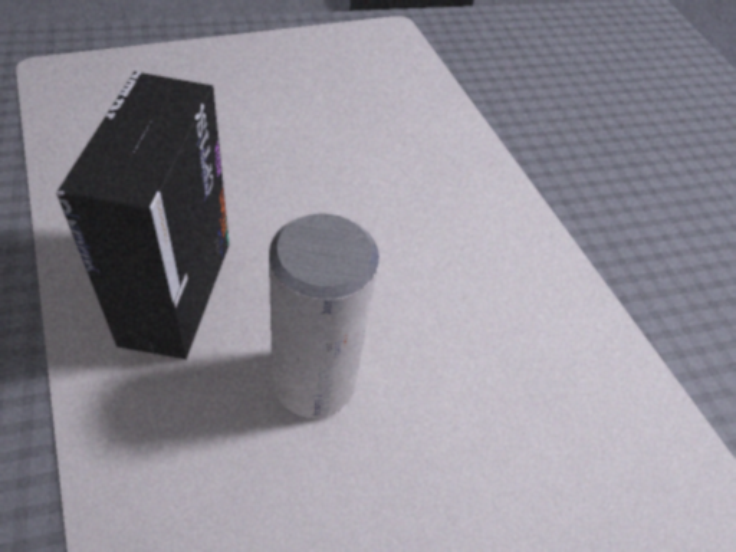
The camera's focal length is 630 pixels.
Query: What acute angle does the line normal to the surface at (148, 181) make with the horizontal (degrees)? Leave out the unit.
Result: 90
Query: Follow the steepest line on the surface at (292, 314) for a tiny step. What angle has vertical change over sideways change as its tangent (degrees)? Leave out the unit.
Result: 90
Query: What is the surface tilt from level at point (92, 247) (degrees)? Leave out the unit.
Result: 90
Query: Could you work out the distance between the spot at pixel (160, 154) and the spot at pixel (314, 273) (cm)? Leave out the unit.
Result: 10
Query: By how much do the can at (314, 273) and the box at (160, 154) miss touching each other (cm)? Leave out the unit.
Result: 6
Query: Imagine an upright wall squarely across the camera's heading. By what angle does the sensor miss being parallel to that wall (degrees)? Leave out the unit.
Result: 52
